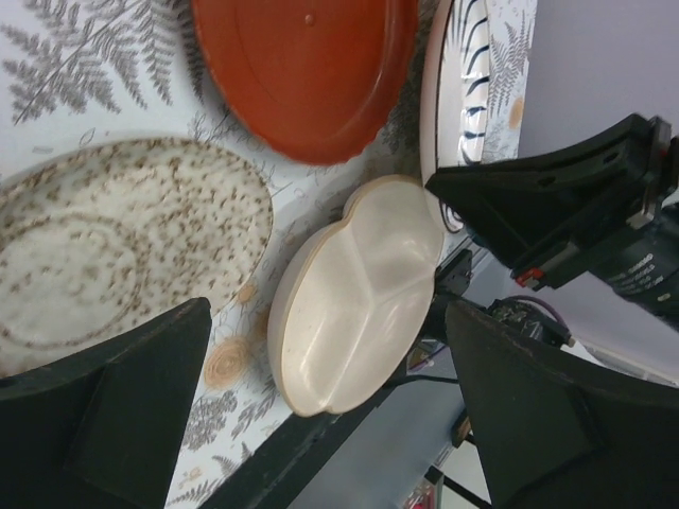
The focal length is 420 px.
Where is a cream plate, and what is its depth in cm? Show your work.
Position in the image: (354, 292)
Edge pixels: (296, 412), (412, 180)
Size in pixels = √((412 - 296)² + (412 - 180)²) = 259 px
Actual size ≈ 19.8 cm
Depth = focal length · actual size / size in pixels = 420 · 19.8 / 259 = 32.1 cm
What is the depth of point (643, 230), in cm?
19.5
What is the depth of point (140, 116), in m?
0.195
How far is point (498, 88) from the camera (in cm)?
46.2
